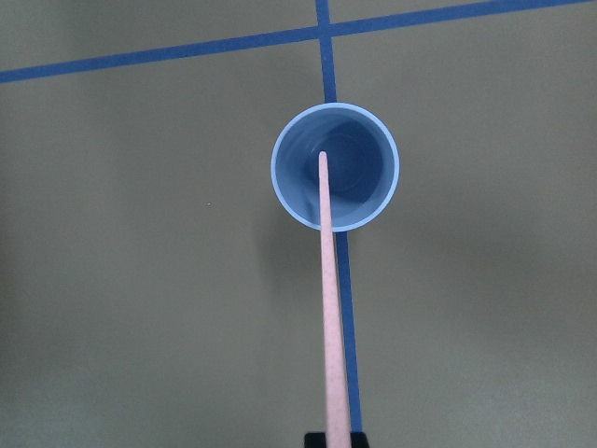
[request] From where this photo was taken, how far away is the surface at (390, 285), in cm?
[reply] Approximately 38.1 cm
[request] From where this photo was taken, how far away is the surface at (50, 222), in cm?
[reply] Approximately 41.1 cm
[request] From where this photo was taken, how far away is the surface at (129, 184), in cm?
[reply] Approximately 39.5 cm
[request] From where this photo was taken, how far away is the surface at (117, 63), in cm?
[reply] Approximately 37.6 cm
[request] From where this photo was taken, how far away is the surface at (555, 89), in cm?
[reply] Approximately 33.8 cm
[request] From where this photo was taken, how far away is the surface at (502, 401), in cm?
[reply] Approximately 38.7 cm
